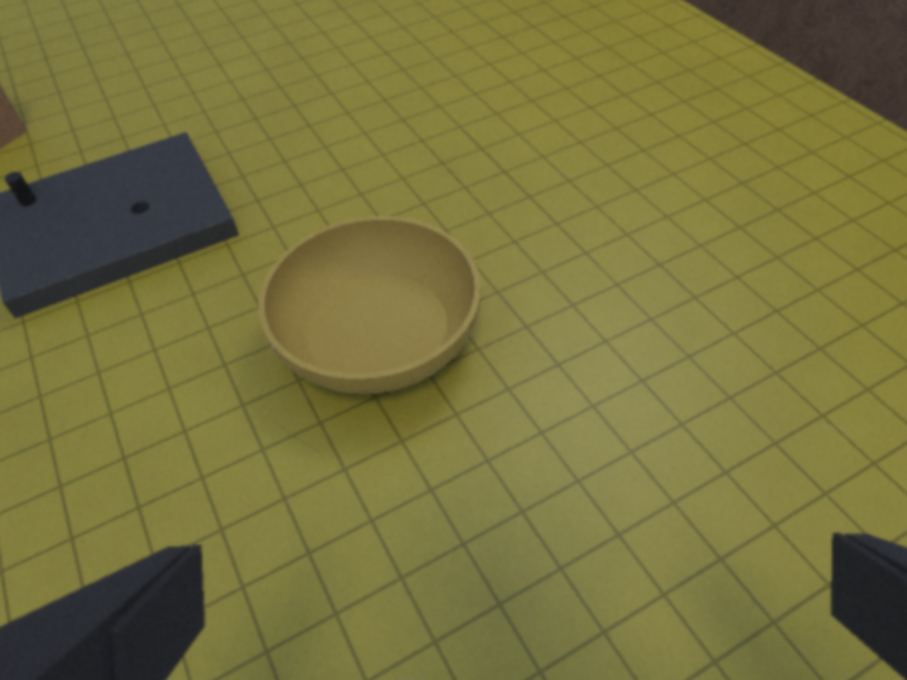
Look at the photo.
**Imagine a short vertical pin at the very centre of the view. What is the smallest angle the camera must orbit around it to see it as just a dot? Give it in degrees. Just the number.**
40

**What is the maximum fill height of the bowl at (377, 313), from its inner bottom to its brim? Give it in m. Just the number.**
0.021

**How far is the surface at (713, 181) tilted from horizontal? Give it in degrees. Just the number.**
0

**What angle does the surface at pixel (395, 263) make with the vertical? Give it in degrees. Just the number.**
49

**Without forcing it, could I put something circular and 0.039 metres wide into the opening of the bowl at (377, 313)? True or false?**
true

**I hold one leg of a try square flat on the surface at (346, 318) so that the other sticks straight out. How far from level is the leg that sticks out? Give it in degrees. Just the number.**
90

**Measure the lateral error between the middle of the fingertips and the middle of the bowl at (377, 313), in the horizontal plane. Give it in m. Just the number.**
0.153

